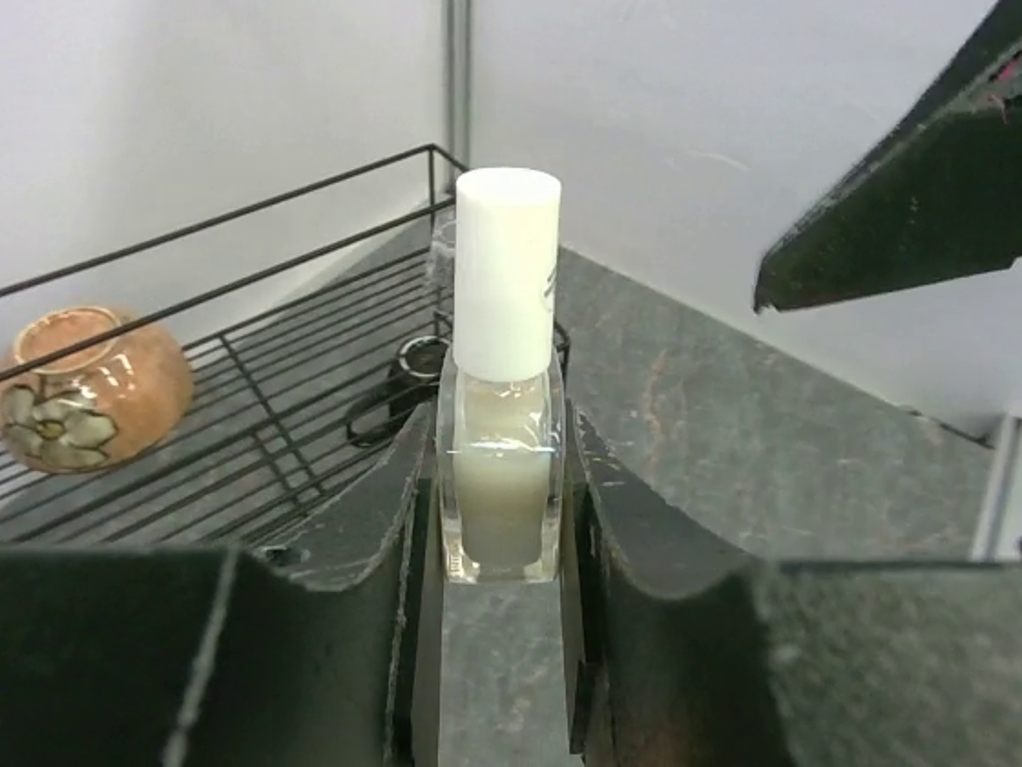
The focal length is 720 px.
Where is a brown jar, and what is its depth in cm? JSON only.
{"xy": [97, 406], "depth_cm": 46.3}
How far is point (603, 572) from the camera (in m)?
0.081
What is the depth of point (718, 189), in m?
0.802
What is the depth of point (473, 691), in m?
0.531
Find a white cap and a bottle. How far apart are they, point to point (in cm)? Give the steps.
White cap: pixel (508, 205), depth: about 10.1 cm
Bottle: pixel (499, 397), depth: about 11.5 cm
Difference in the image plane: about 2.8 cm
Depth difference = 11.5 - 10.1 = 1.4 cm
Total distance = sqrt(difference in the image plane^2 + depth difference^2) = sqrt(2.8^2 + 1.4^2) = 3.1 cm
